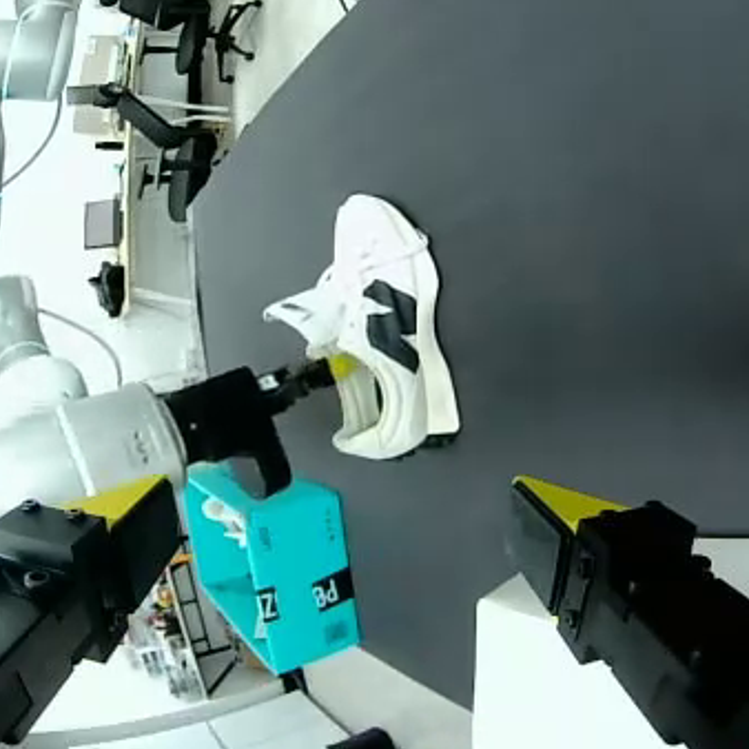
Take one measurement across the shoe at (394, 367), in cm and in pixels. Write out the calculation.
Physical size ~ 21.4 cm
Opposite edges: (335, 258), (432, 437)
Size in the image = sqrt((432 - 335)**2 + (437 - 258)**2) = 204 px
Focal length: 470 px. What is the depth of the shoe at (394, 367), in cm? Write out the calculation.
Depth = focal length * physical size / size in the image = 470 * 21.4 / 204 = 49.3 cm
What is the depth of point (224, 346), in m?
1.052
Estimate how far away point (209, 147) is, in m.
2.555
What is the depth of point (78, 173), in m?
3.119
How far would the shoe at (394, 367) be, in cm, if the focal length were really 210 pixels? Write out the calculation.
Depth = focal length * physical size / size in the image = 210 * 21.4 / 204 = 22.0 cm
